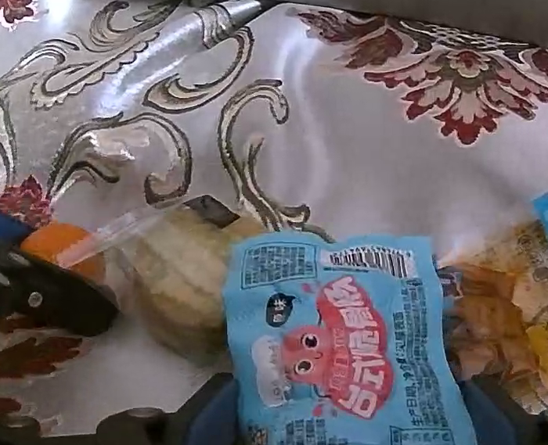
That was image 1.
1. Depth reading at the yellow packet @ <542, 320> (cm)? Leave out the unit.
17.2
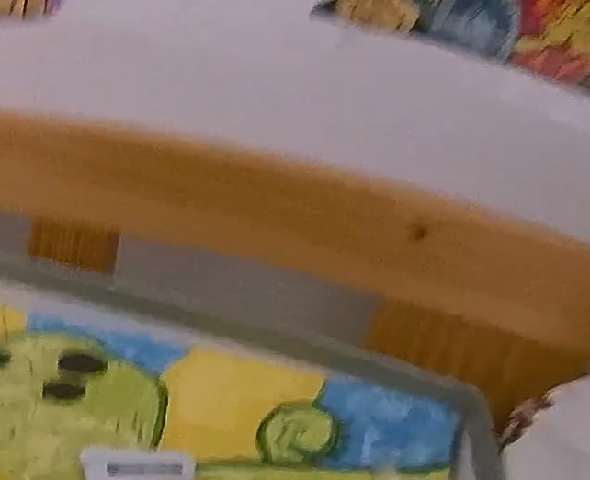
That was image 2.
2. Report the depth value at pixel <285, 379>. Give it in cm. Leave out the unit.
32.4
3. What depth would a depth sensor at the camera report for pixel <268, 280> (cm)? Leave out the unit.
35.2
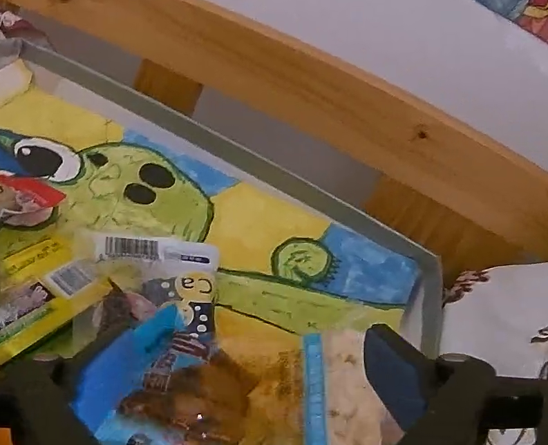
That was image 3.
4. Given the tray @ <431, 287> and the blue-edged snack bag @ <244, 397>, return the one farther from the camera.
tray
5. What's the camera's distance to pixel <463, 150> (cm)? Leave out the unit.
32.8
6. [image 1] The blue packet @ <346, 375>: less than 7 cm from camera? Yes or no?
no
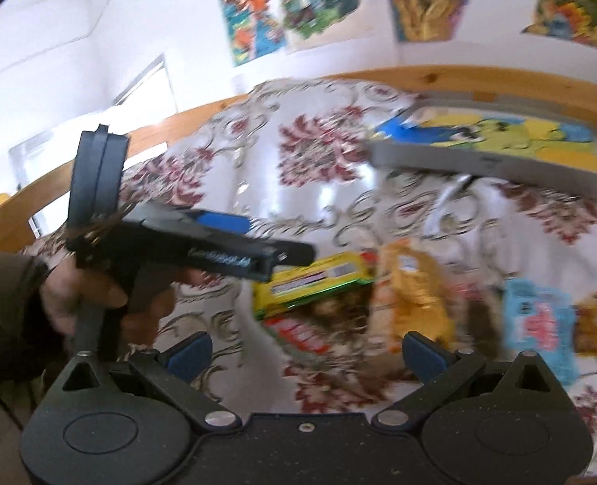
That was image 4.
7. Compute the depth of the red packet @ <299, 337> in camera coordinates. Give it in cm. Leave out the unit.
23.5
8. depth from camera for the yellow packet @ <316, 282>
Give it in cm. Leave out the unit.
26.2
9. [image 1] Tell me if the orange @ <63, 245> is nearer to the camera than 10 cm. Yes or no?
no
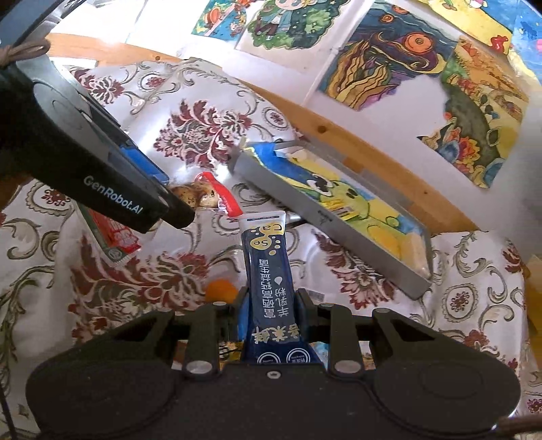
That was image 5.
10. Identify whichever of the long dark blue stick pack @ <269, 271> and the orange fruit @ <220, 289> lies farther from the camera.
orange fruit
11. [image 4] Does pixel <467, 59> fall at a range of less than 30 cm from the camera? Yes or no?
no
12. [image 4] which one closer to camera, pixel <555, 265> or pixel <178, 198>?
pixel <555, 265>
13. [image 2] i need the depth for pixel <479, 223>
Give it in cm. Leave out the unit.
33.7
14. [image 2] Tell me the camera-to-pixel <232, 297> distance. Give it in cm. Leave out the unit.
35.5
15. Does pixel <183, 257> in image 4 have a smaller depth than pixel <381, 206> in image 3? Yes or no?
yes
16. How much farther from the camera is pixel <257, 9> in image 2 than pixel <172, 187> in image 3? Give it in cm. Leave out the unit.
7.3
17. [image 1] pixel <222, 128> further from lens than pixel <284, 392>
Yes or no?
yes
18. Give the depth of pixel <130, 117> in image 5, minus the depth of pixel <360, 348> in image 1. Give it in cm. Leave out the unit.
21.3
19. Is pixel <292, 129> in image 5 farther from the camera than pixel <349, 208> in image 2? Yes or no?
yes
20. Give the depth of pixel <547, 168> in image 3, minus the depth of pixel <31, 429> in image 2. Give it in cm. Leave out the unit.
11.9
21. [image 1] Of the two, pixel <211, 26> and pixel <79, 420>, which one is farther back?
pixel <211, 26>
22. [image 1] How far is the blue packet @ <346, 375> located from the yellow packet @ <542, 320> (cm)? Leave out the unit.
7.8
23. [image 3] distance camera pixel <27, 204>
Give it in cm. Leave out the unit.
24.9
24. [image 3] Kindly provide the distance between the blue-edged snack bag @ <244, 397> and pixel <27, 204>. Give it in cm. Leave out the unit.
15.3
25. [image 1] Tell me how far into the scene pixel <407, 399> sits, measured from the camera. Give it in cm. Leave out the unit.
13.0
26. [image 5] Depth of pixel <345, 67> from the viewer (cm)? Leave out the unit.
54.9
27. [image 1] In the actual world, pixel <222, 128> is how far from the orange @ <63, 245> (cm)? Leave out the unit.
8.2
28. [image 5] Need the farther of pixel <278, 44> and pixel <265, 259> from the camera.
pixel <278, 44>
